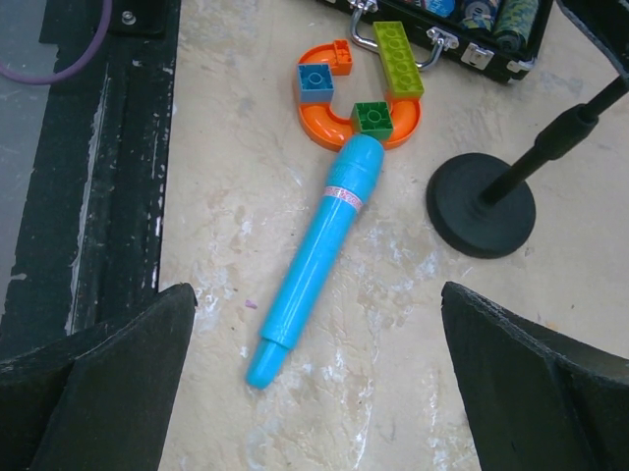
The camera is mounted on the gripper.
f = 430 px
Judging from the image, how far is the spot at pixel (135, 112) from the spot at pixel (582, 361)? Give it in m. Leave out the unit.
0.421
Distance of the spot at pixel (582, 361) from the lens? Give it in m. Leave out the unit.
0.079
depth of the spot at pixel (209, 141)
Give it in m. Leave out the unit.
0.412
Estimate the camera's range to the spot at pixel (493, 151). Give it in m. Leave out the unit.
0.450
What's the camera's distance to the spot at pixel (609, 443)? Give it in m. Leave out the unit.
0.063
does the spot at pixel (332, 56) sit closer to the lens than the spot at pixel (200, 352) does
Write 1 for yes and 0 for no.
0
Could you estimate how far the spot at pixel (135, 112) is from the camera? Give it in m. Leave out the unit.
0.408
Give an estimate of the distance between the spot at pixel (200, 352) and the spot at pixel (609, 443). Give it in m. Leave out the unit.
0.320
